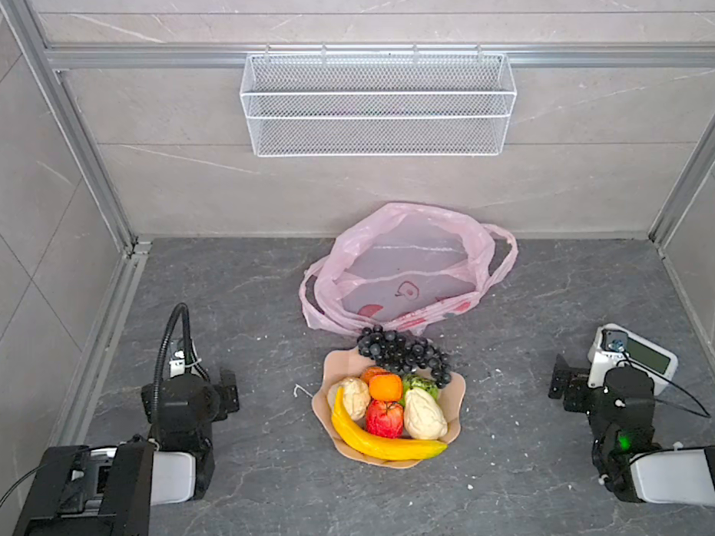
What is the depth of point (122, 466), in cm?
49.3
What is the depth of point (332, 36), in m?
0.929
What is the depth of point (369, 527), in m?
0.844
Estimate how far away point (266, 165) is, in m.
1.125
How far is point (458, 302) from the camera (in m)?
1.017
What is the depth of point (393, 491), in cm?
88.2
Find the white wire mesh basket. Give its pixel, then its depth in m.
(299, 112), 0.901 m
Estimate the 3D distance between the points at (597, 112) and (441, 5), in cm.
36.6
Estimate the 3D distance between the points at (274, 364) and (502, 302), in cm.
46.4
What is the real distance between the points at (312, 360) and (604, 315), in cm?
57.6
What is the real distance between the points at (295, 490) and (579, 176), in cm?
81.6
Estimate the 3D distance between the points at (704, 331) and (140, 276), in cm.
116.6
